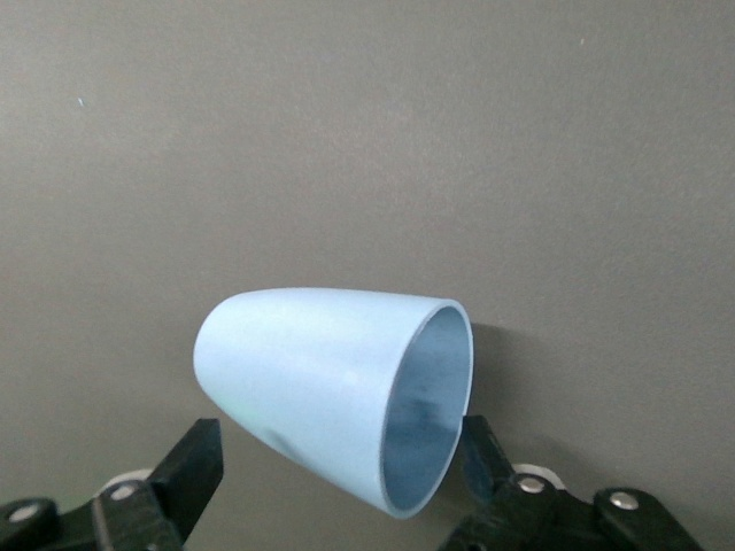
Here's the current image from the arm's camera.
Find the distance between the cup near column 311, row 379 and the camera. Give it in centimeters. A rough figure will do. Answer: 15 cm.
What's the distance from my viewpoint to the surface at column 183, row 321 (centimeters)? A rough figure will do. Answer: 28 cm.
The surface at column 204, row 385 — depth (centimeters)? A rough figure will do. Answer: 19 cm.
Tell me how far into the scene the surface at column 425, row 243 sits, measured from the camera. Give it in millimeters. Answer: 206 mm.
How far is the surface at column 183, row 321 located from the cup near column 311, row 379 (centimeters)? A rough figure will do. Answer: 16 cm.
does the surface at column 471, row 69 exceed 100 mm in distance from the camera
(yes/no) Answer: Yes.
